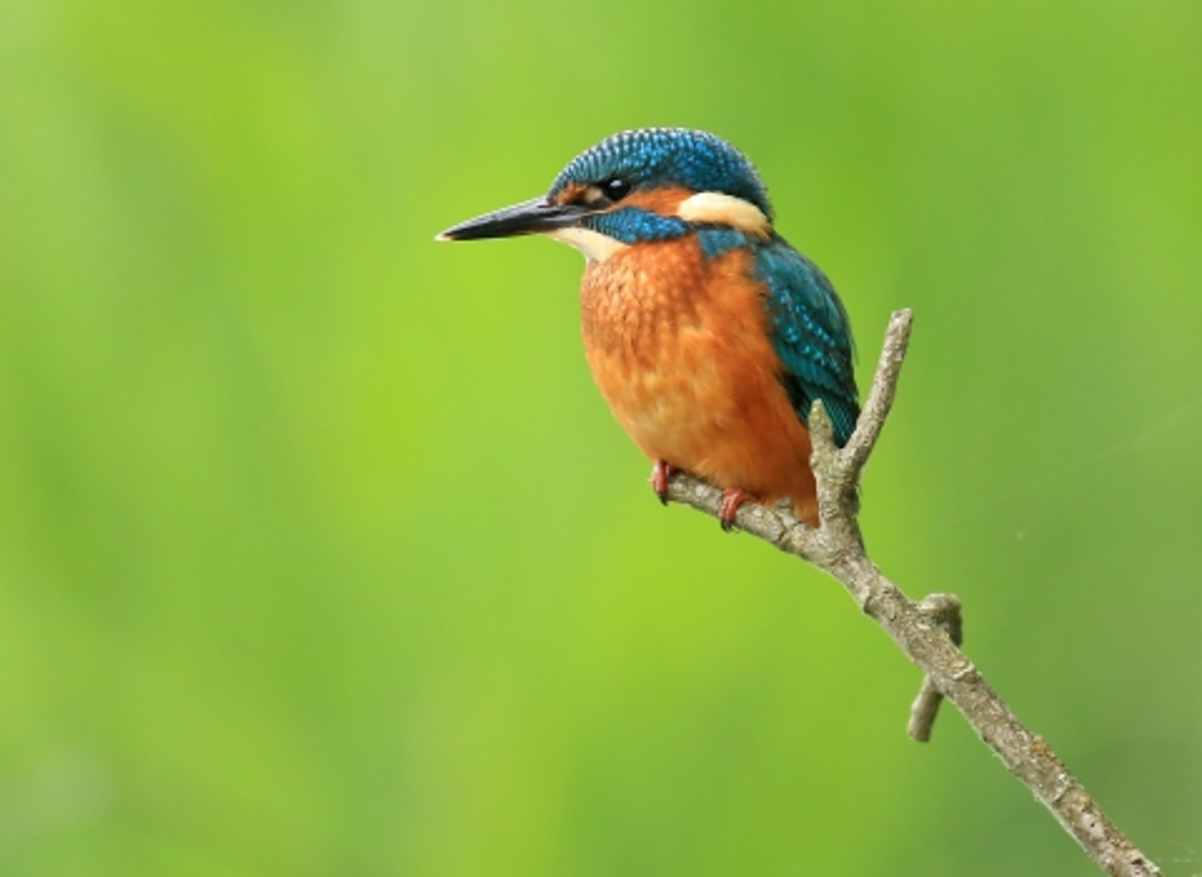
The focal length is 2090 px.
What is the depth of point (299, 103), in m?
0.604
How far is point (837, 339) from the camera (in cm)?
46.4
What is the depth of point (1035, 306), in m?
0.570
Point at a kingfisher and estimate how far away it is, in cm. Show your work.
Pixel: (694, 314)
Opposite edges: (594, 149), (815, 524)
Apparent size = sqrt((815 - 594)^2 + (524 - 149)^2) = 435 px
Physical size ≈ 9.6 cm
Distance from the camera = focal length * physical size / apparent size = 2090 * 9.6 / 435 = 46.1 cm
